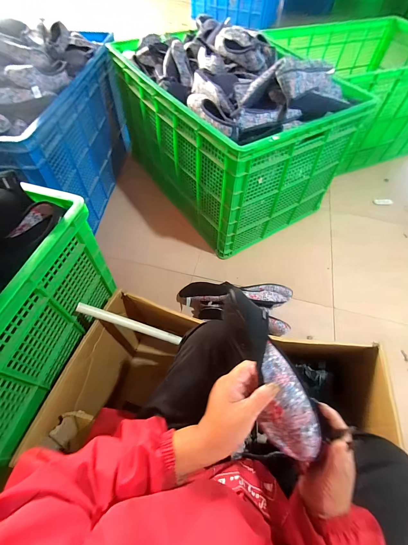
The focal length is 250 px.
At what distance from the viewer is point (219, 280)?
110.4 cm

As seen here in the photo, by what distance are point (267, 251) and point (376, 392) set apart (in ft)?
2.214

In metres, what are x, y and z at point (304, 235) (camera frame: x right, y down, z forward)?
(0.474, -0.174, 1.199)

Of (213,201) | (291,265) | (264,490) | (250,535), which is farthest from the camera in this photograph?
(291,265)

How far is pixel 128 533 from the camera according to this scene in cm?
23.0

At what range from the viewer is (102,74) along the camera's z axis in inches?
46.11

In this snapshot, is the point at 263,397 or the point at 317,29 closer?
the point at 263,397

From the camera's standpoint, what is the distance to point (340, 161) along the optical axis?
1.114 metres

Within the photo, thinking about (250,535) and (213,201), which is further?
(213,201)

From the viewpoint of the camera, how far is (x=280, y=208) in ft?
3.611

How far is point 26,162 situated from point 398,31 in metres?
2.401

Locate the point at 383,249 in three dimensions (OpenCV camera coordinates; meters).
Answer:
(0.954, -0.122, 1.347)

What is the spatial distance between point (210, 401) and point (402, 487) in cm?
43.0

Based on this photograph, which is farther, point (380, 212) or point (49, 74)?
point (380, 212)

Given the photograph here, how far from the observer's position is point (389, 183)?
5.103 feet

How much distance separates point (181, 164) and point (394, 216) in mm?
1214

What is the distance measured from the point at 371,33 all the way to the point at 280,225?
1620mm

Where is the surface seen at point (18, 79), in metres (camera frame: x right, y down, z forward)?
(-0.589, -0.609, 0.802)

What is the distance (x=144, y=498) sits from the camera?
0.914 feet

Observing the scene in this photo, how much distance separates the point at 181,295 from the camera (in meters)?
1.021

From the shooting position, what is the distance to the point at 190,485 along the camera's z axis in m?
0.315

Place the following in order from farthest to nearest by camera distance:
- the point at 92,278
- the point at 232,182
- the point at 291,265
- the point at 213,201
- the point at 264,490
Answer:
1. the point at 291,265
2. the point at 213,201
3. the point at 232,182
4. the point at 92,278
5. the point at 264,490

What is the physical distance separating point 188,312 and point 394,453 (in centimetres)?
70.7
